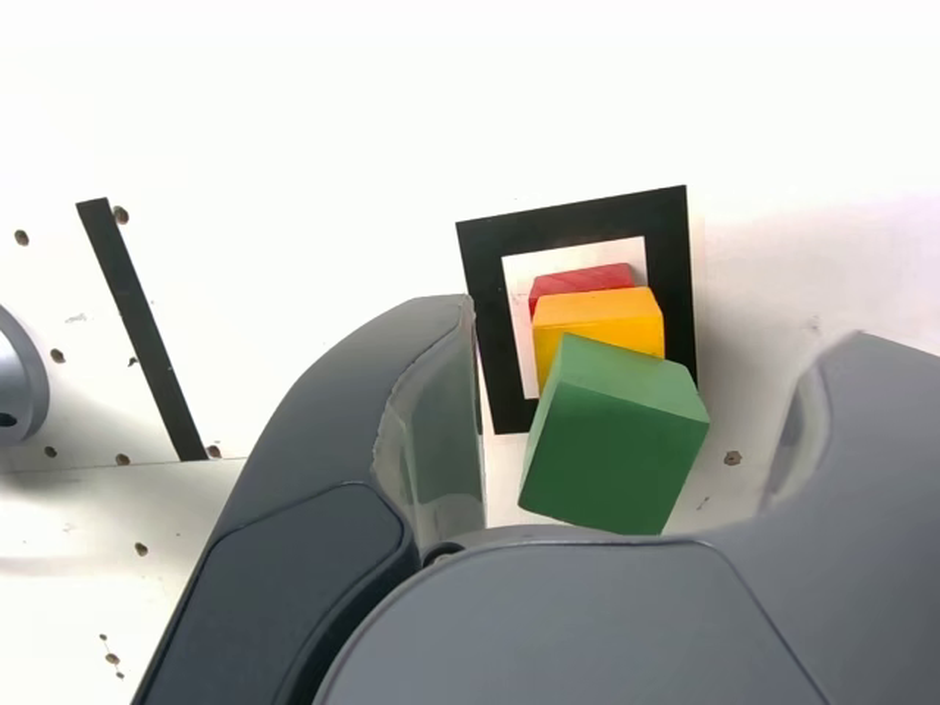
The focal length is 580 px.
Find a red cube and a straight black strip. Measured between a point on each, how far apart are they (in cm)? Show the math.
Red cube: pixel (582, 281), depth ≈ 23.7 cm
Straight black strip: pixel (141, 331), depth ≈ 30.6 cm
Offset in the image plane ≈ 22.3 cm
Depth offset = 30.6 - 23.7 = 6.9 cm
Straight-line distance = √(offset in the image plane² + depth offset²) = √(22.3² + 6.9²) = 23.3 cm
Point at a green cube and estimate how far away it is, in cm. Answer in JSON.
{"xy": [613, 436], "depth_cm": 14.9}
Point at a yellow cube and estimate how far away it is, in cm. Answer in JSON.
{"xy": [594, 331], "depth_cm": 17.9}
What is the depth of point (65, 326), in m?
0.32
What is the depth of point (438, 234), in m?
0.26
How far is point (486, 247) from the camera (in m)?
0.26
